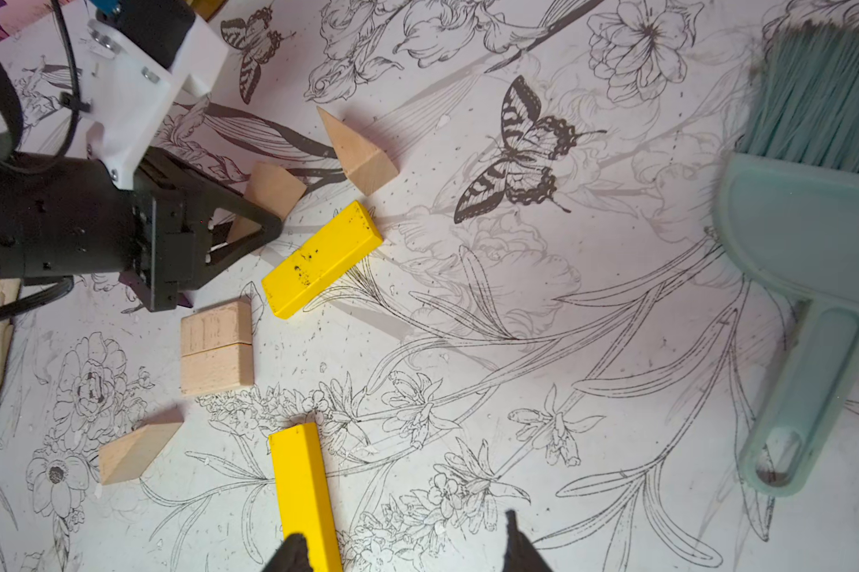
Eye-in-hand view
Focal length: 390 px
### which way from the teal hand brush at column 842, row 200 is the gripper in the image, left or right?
Left

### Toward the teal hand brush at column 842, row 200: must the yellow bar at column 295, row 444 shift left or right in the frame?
Right

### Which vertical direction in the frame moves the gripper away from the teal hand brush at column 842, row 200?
Down

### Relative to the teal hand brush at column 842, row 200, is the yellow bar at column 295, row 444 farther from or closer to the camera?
Farther

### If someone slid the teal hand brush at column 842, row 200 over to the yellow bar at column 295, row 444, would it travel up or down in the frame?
Down

